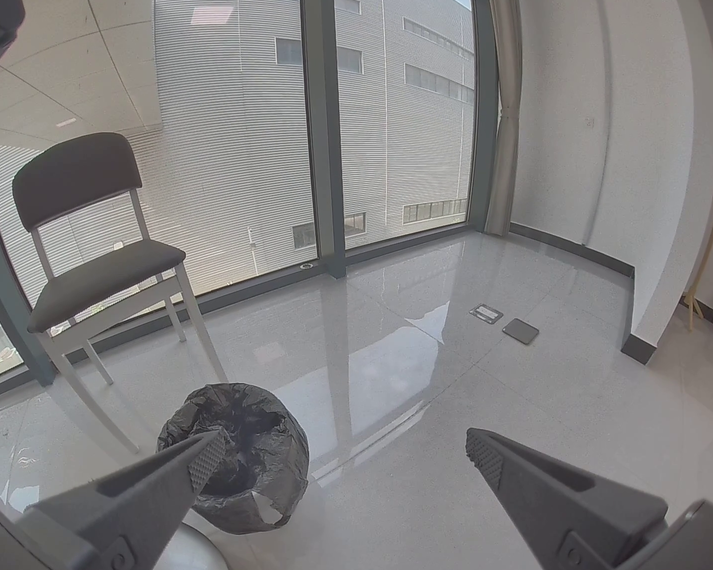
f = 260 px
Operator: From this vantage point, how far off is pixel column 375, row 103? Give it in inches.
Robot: Depth: 49.3 inches.
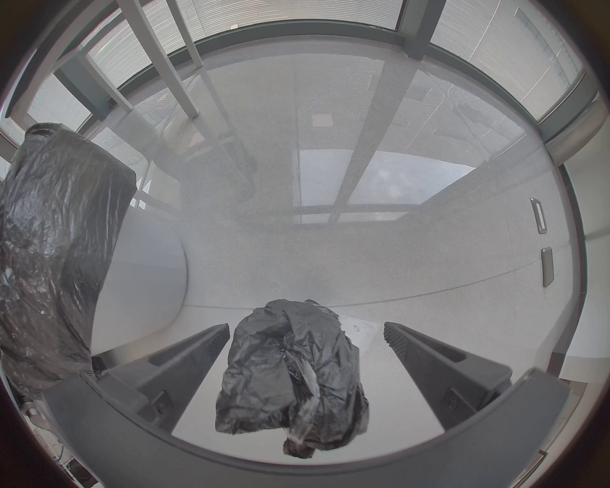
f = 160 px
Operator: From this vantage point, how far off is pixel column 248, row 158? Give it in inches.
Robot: Depth: 9.1 inches.
